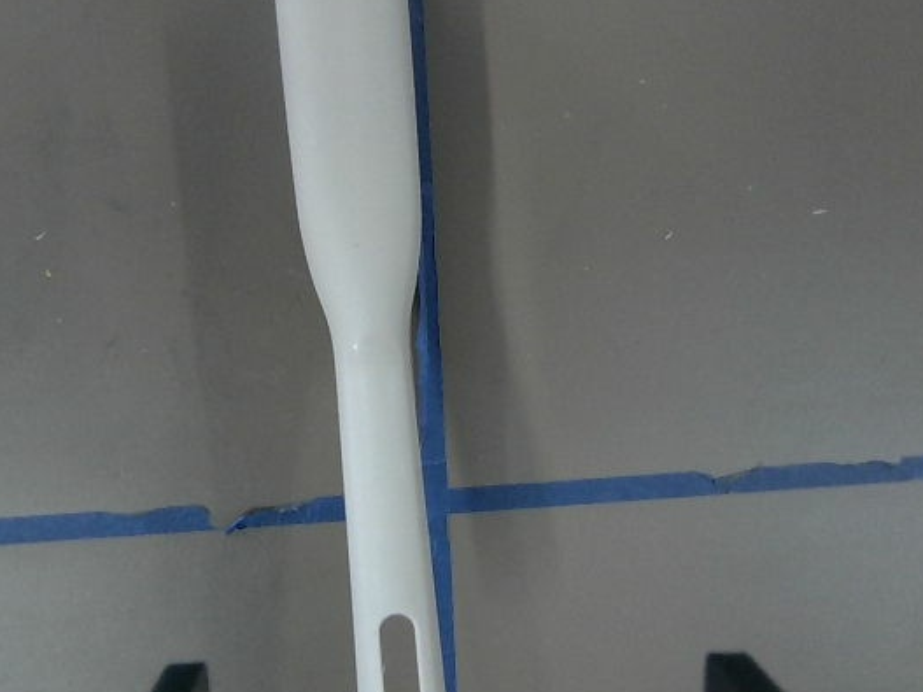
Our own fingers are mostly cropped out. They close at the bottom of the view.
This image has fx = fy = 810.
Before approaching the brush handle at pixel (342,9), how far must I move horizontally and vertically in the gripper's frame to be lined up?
left by 27 mm / up by 158 mm
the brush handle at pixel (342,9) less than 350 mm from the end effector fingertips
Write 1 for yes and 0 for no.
1
